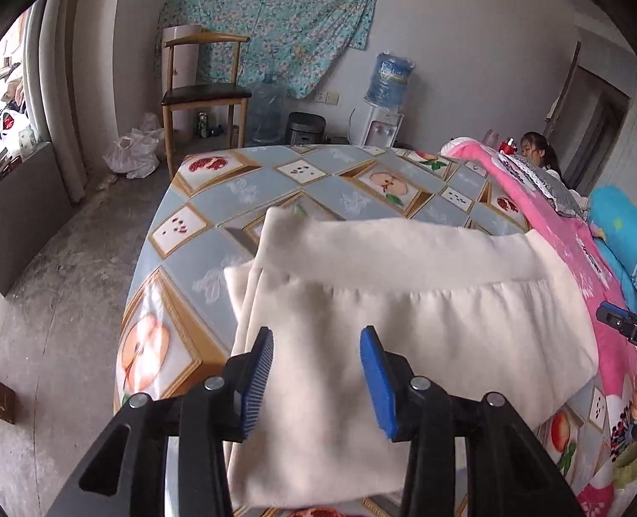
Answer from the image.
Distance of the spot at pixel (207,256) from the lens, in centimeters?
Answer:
21.8 centimeters
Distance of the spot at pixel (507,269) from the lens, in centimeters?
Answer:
23.6 centimeters
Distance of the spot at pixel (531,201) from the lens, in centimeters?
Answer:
47.7 centimeters
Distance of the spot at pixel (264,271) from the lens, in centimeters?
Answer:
18.9 centimeters
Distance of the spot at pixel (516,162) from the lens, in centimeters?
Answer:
66.0 centimeters
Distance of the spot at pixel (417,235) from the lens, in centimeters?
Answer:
24.6 centimeters
